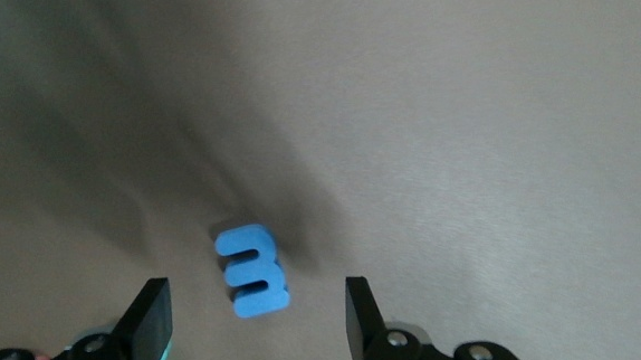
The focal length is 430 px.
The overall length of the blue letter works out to 1.5 inches.
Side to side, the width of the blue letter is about 1.0 inches.
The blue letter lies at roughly 7.2 inches from the camera.
